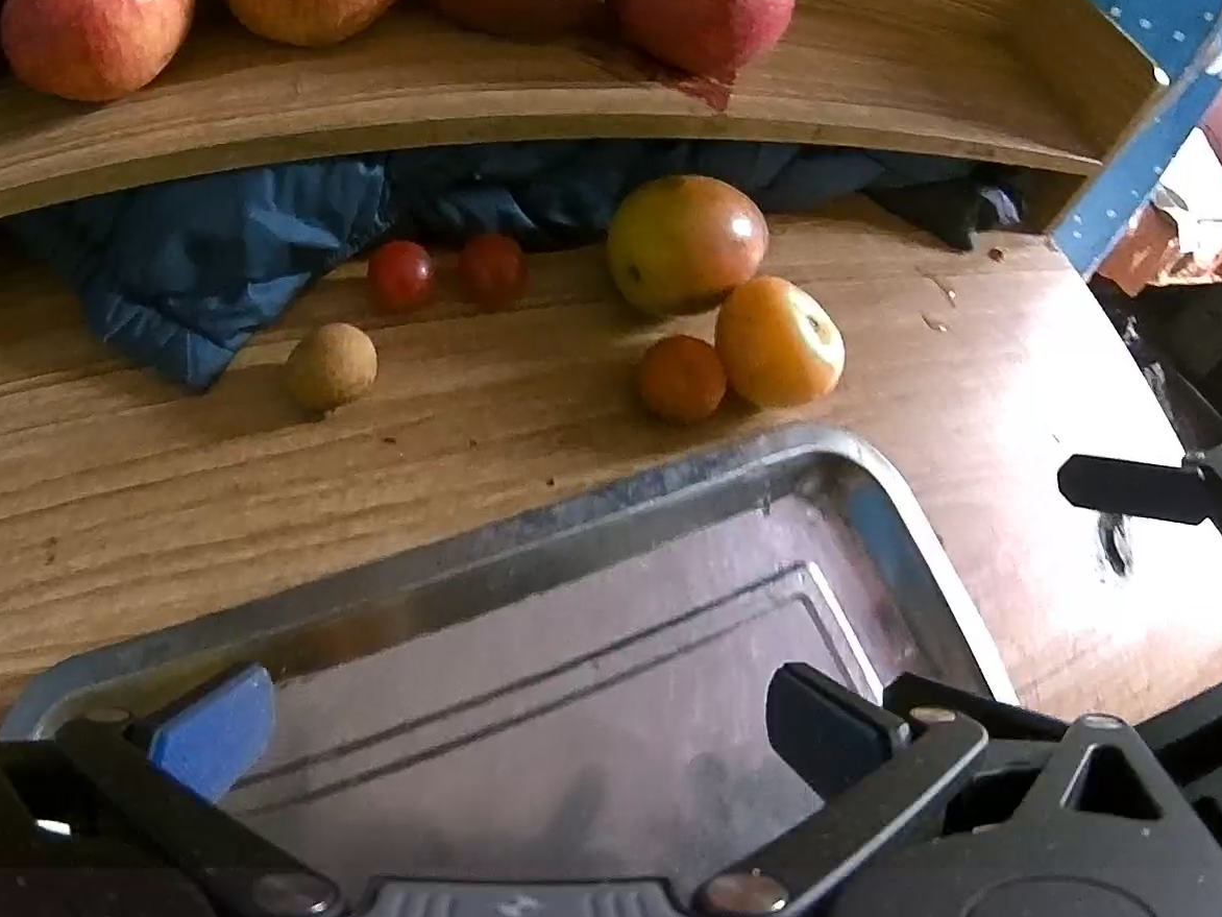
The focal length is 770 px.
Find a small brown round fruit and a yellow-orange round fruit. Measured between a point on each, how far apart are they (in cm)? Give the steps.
Small brown round fruit: pixel (331, 367), depth ≈ 22.6 cm
Yellow-orange round fruit: pixel (776, 339), depth ≈ 24.4 cm
Gap across the image ≈ 14.2 cm
Depth gap = 24.4 − 22.6 = 1.8 cm
Distance = √(gap across the image² + depth gap²) = √(14.2² + 1.8²) = 14.3 cm
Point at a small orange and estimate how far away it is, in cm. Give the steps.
Location: (678, 377)
Opposite edges: (640, 358), (722, 399)
Span in pixels = √((722 − 640)² + (399 − 358)²) = 92 px
Real span ≈ 3.0 cm
Distance = focal length × real span ÷ span in pixels = 770 × 3.0 ÷ 92 = 25.1 cm
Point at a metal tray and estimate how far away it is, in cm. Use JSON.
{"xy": [539, 693], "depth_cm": 21.3}
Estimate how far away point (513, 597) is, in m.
0.222
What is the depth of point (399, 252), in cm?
25.4
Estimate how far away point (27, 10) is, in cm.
15.9
